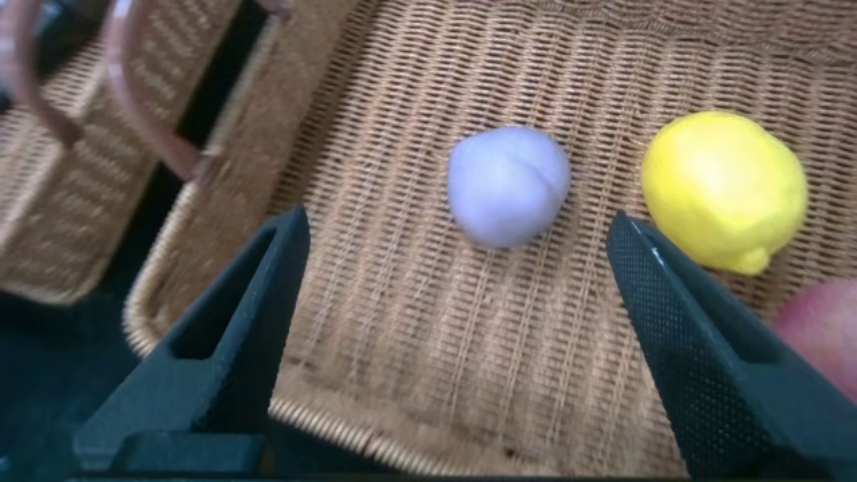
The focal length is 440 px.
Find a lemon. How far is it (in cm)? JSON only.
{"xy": [723, 188], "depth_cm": 19.5}
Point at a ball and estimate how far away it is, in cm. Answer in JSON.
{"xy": [509, 185], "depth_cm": 22.0}
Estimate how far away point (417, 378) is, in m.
0.24
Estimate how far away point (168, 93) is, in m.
0.30
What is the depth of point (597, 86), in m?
0.28
